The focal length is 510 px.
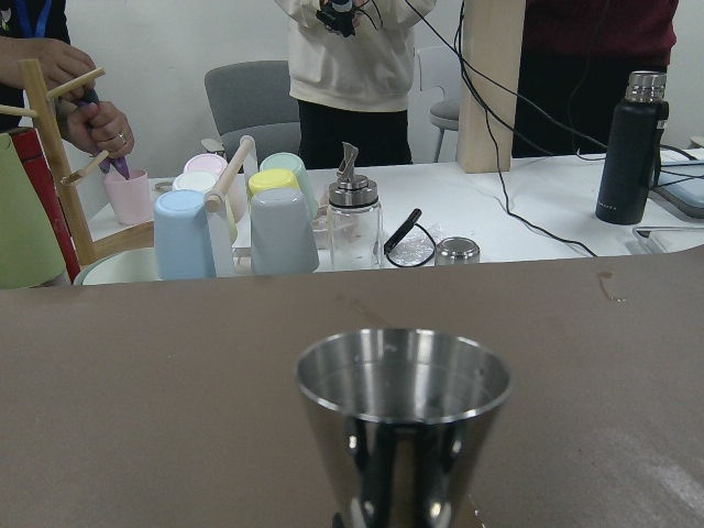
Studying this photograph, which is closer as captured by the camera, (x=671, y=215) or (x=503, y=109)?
(x=671, y=215)

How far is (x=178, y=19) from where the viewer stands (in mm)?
2035

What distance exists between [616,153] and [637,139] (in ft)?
0.12

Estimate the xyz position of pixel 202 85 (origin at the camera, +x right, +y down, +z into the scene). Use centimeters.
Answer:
(-63.1, -76.7, 215.8)

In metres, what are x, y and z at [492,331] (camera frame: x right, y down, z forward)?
(0.108, 0.050, 0.397)

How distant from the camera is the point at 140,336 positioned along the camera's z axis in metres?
0.41

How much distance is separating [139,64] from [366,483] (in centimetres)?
229.1

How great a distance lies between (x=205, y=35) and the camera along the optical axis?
2.08 meters

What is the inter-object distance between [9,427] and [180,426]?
11.3cm

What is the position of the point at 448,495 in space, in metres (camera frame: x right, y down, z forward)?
(0.035, 0.083, 0.185)

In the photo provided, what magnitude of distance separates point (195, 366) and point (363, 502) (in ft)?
0.73

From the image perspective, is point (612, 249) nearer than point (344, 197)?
No

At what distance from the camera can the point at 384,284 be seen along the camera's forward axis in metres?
0.47

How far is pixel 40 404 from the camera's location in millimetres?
344

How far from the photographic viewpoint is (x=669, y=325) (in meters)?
0.39

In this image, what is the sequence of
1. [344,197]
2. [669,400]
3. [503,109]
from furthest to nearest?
[503,109]
[344,197]
[669,400]

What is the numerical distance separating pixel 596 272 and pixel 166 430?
1.267 ft

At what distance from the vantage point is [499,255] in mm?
738

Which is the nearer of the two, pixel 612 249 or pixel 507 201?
pixel 612 249

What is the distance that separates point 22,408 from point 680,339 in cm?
46.8

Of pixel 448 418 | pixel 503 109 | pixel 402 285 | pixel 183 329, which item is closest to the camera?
pixel 448 418

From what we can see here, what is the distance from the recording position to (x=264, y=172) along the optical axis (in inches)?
23.49

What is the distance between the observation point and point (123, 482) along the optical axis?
285mm
